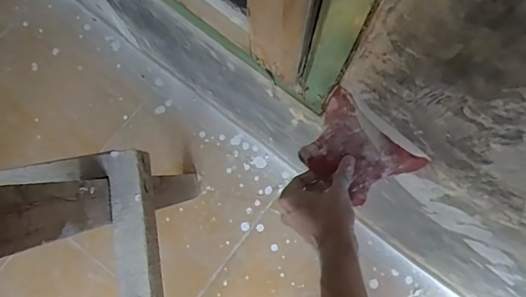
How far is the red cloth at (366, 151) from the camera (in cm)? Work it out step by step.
Edge pixels: (334, 89), (425, 166)
Actual size ≈ 13.2 cm
Size in pixels = √((425 − 334)² + (166 − 89)²) = 119 px
Focal length ≈ 430 px
Distance = focal length × actual size ÷ size in pixels = 430 × 13.2 ÷ 119 = 47.7 cm
